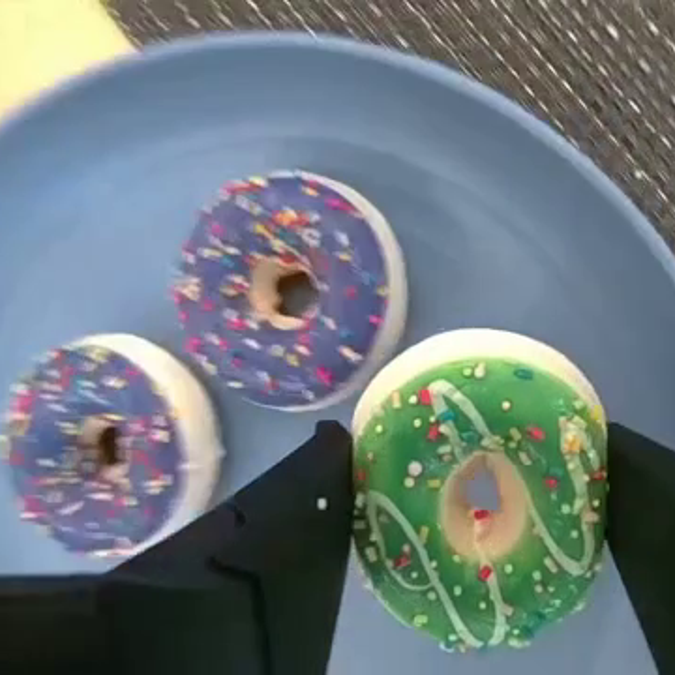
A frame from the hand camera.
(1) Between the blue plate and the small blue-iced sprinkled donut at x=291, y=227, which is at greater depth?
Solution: The blue plate.
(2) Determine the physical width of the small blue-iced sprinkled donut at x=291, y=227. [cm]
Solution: 4.9cm.
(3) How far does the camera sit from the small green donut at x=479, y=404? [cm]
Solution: 9.7cm.
